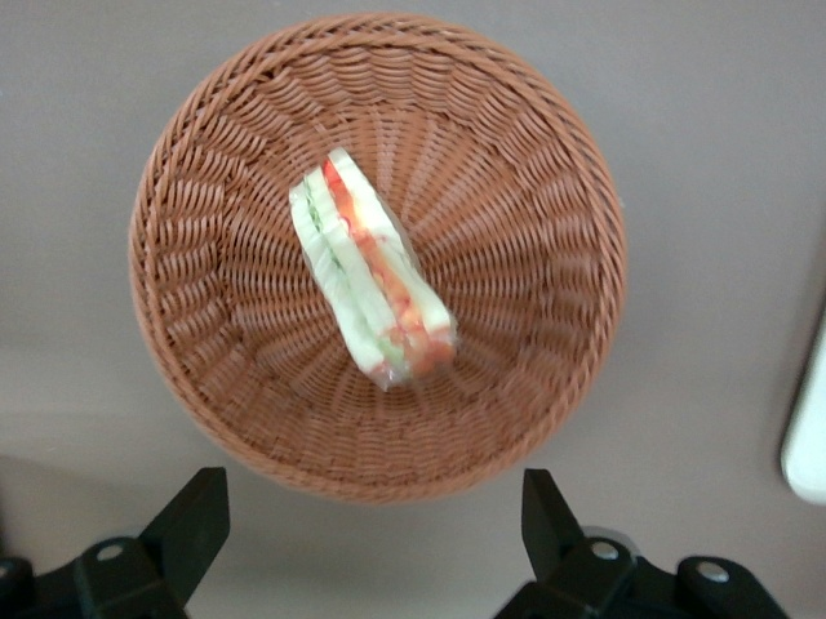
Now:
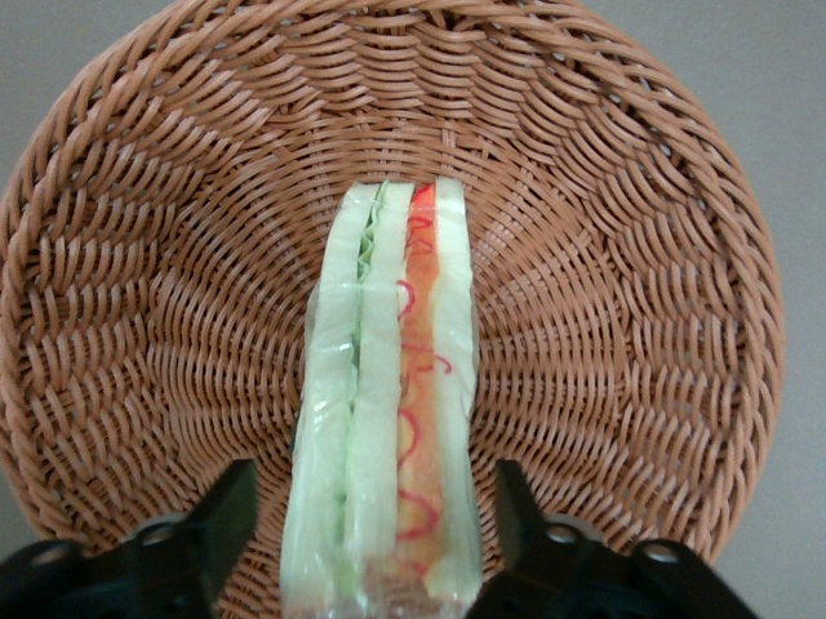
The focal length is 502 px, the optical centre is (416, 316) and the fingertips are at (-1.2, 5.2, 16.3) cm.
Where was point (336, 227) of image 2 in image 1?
[294, 217]
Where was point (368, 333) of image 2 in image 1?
[337, 250]
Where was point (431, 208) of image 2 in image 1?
[334, 171]
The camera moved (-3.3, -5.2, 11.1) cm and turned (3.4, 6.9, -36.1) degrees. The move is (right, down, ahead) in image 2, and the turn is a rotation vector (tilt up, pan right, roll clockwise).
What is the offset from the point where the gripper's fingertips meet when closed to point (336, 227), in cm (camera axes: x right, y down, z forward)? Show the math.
In image 1: (294, 217)
Lens distortion: small
With the camera's turn undone = (294, 217) rotated by (-3.4, -6.9, 36.1) degrees = (309, 171)
Shift in y = 171 - 227 = -56 px
Pixels from centre = 171 - 316 = -145 px
Depth = (focal length × move down - pixels from centre × move ahead) / shift = (502 × (-5.2) - (-145) × 11.1) / (-56) = (-2610.4 - (-1609.5)) / (-56) = -1000.9 / (-56) = 17.9 cm
Right of the camera = (x - centre x) × depth / focal length = (336 - 416) × 17.9 / 502 = -2.9 cm
Down from the camera = (y - centre y) × depth / focal length = (227 - 316) × 17.9 / 502 = -3.2 cm
Offset = (right, down, depth) - fingertips = (-2.9, -3.2, 17.9) - (-1.2, 5.2, 16.3) = (-1.7, -8.4, 1.6) cm
Would the fingertips close on that exact spot? no
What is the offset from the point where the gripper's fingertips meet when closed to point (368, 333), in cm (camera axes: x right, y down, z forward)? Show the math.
In image 1: (337, 250)
Lens distortion: small
With the camera's turn undone = (337, 250) rotated by (-3.4, -6.9, 36.1) degrees = (325, 224)
Shift in y = 224 - 333 = -109 px
Pixels from centre = 224 - 316 = -92 px
Depth = (focal length × move down - pixels from centre × move ahead) / shift = (502 × (-5.2) - (-92) × 11.1) / (-109) = (-2610.4 - (-1021.2)) / (-109) = -1589.2 / (-109) = 14.6 cm
Right of the camera = (x - centre x) × depth / focal length = (368 - 416) × 14.6 / 502 = -1.4 cm
Down from the camera = (y - centre y) × depth / focal length = (333 - 316) × 14.6 / 502 = 0.5 cm
Offset = (right, down, depth) - fingertips = (-1.4, 0.5, 14.6) - (-1.2, 5.2, 16.3) = (-0.2, -4.7, -1.7) cm
Would the fingertips close on that exact spot? no
